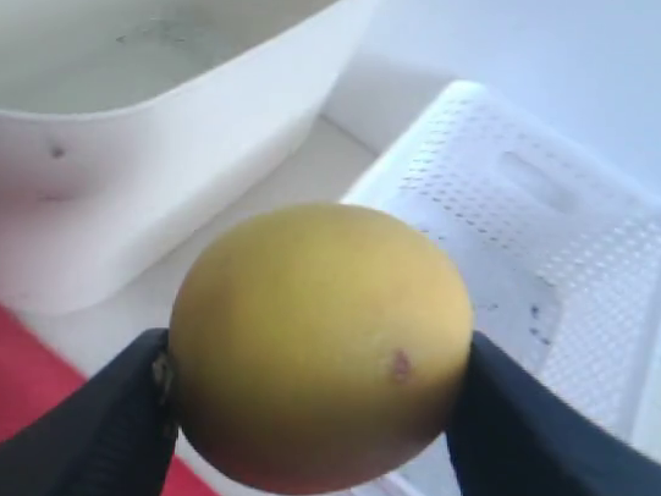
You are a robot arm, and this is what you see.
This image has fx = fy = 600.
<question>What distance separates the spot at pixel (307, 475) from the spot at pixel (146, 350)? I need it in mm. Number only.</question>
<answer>34</answer>
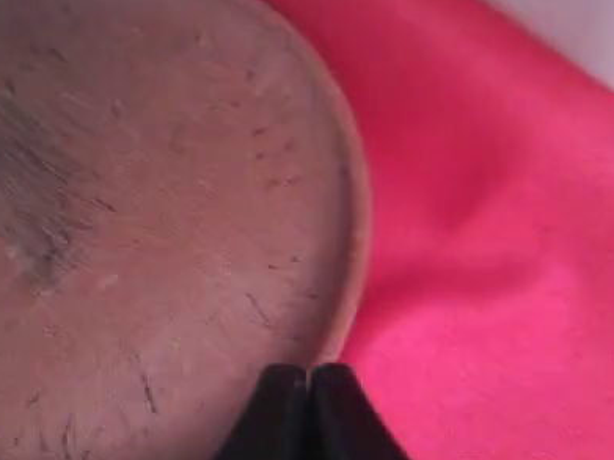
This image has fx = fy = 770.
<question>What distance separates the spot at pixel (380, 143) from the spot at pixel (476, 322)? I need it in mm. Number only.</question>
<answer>50</answer>
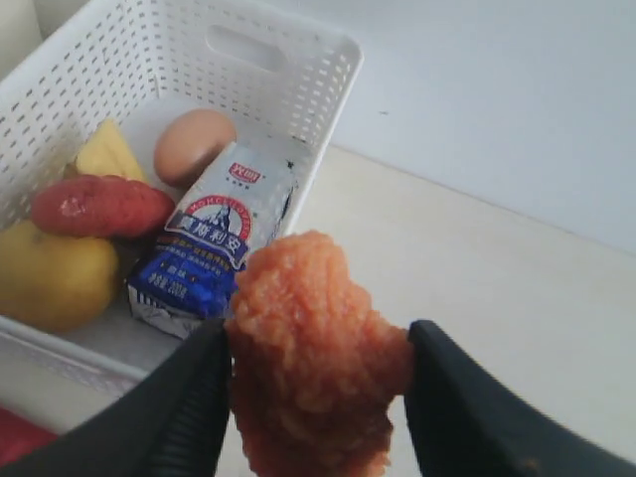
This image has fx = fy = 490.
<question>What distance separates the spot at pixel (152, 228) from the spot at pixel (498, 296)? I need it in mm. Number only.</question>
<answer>209</answer>
